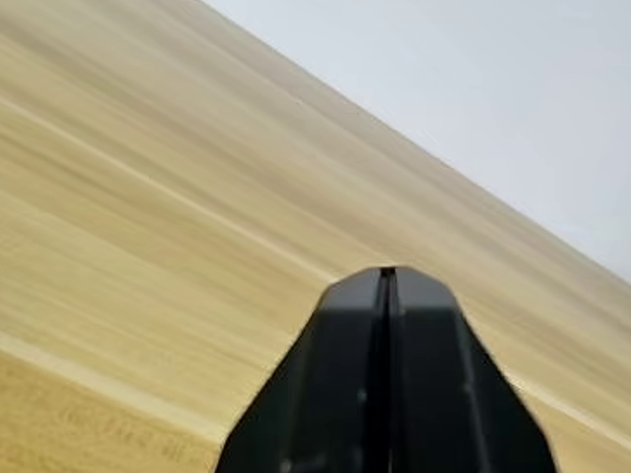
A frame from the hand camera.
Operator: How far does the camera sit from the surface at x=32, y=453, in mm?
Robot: 135 mm
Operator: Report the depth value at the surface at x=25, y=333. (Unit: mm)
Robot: 160 mm
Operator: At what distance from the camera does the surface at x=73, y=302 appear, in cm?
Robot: 17.7 cm
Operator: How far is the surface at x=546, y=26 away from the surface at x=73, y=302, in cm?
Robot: 56.1 cm
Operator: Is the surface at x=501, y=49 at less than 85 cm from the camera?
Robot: yes
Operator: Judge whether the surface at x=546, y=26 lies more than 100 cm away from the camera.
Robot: no
